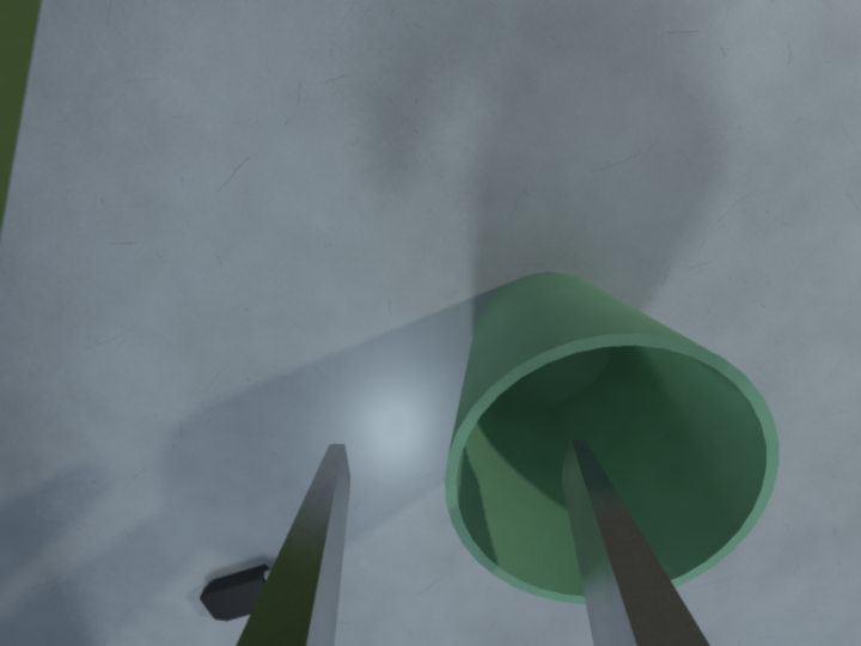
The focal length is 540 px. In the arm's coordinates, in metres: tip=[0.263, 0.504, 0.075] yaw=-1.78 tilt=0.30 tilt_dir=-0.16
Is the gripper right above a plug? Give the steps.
Plug: at (234, 593)
Spot straight below the gripper: (454, 425)
Error right in the image ≈ -0.106 m
Error up in the image ≈ -0.134 m
Image right, in the arm's axes = (cos(yaw), sin(yaw)) = (cos(-1.78), sin(-1.78)) = (-0.208, -0.978)
Image up, in the arm's axes = (-sin(yaw), cos(yaw)) = (0.978, -0.208)
Move = error right × image right + error up × image up = -0.106 × (-0.208, -0.978) + (-0.134) × (0.978, -0.208) = (-0.109, 0.132) m
Target = tip + move = (0.263, 0.504) + (-0.109, 0.132) = (0.154, 0.636) m
Distance to move = √((-0.109)² + 0.132²) = 0.171 m
Lined up (within 0.02 m)? 0.171 ≥ 0.02, so no
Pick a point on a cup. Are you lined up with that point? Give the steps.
Cup: at (631, 418)
Spot straight below the gripper: (454, 425)
Error right in the image ≈ 0.065 m
Error up in the image ≈ -0.021 m
Image right, in the arm's axes = (cos(yaw), sin(yaw)) = (cos(-1.78), sin(-1.78)) = (-0.208, -0.978)
Image up, in the arm's axes = (-sin(yaw), cos(yaw)) = (0.978, -0.208)
Move = error right × image right + error up × image up = 0.065 × (-0.208, -0.978) + (-0.021) × (0.978, -0.208) = (-0.034, -0.059) m
Target = tip + move = (0.263, 0.504) + (-0.034, -0.059) = (0.229, 0.445) m
Distance to move = √((-0.034)² + (-0.059)²) = 0.068 m
Lined up (within 0.02 m)? 0.068 ≥ 0.02, so no
